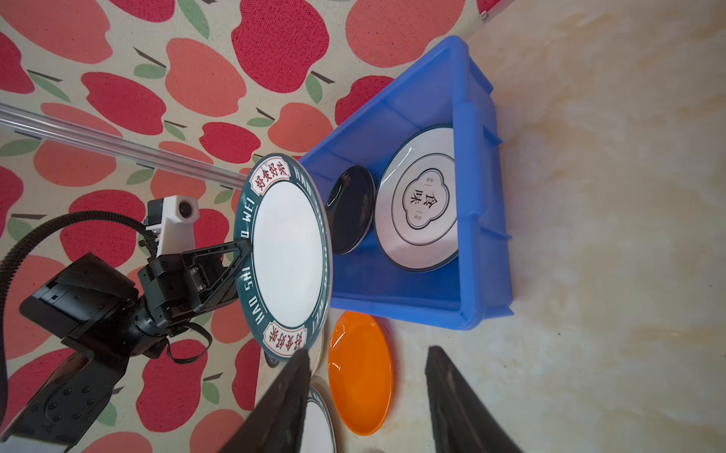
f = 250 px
Input: Can you estimate how far the spot at pixel [525, 270] is from the spot at pixel [139, 165], in inches? A rough figure will do.
Output: Looks like 36 inches.
Input: How far is the spot at pixel [218, 34] from me, looking through this camera, in inches? A rough figure will do.
Output: About 16 inches.
Input: In this image, which is closer: the spot at pixel [525, 270] or the spot at pixel [514, 71]?
Output: That's the spot at pixel [525, 270].
Input: Say how far the spot at pixel [218, 34] is from the spot at pixel [171, 249]. Measure in inches. A rough figure will do.
Output: ~13 inches
Input: Looking at this photo, what's the depth of the spot at pixel [636, 222], in inches? A rough figure will do.
Output: That's 7 inches.
Input: Please compute the straight-line distance between the spot at pixel [636, 222] and the spot at pixel [161, 40]. Measure in inches. A rough figure will do.
Output: ~26 inches
Input: Pick the nearer of the spot at pixel [171, 249] and the spot at pixel [161, 40].
Output: the spot at pixel [171, 249]
